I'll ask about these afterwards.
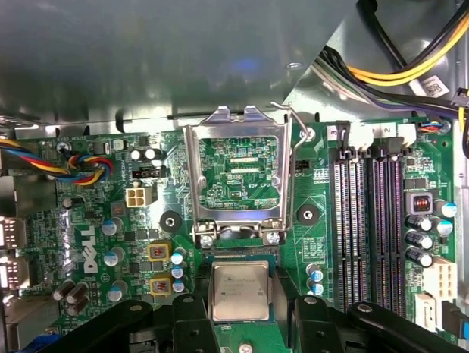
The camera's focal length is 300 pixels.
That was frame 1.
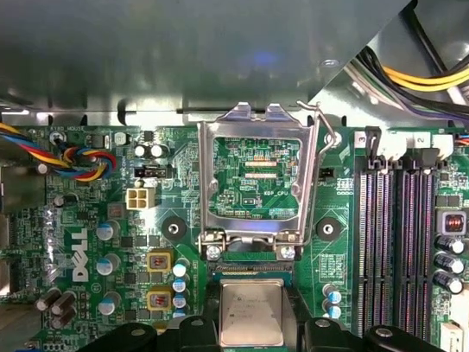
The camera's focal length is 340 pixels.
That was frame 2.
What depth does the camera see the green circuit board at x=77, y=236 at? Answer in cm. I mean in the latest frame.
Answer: roughly 16.8 cm
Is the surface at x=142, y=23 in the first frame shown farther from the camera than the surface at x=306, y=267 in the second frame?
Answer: nope
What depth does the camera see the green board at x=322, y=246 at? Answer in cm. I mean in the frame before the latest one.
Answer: roughly 16.5 cm
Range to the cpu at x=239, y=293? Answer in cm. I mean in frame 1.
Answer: roughly 15.8 cm
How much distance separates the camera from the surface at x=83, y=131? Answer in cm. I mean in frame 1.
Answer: roughly 17.1 cm
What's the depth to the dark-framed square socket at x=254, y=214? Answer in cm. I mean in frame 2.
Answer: roughly 16.7 cm
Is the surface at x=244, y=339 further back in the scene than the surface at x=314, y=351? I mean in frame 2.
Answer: yep
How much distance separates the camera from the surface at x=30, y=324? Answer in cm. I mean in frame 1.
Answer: roughly 14.2 cm
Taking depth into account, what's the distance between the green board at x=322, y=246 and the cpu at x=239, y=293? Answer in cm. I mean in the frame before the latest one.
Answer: roughly 5.2 cm
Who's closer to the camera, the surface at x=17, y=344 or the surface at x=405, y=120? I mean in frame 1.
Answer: the surface at x=17, y=344
